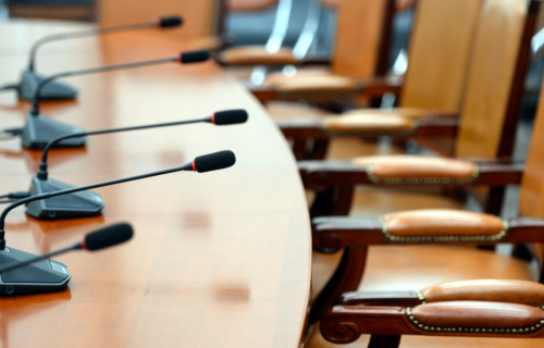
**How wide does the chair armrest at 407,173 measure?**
Maybe 0.06 meters.

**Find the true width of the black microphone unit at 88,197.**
About 0.13 meters.

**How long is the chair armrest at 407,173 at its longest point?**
About 0.47 meters.

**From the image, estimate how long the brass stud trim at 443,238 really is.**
About 0.22 meters, I think.

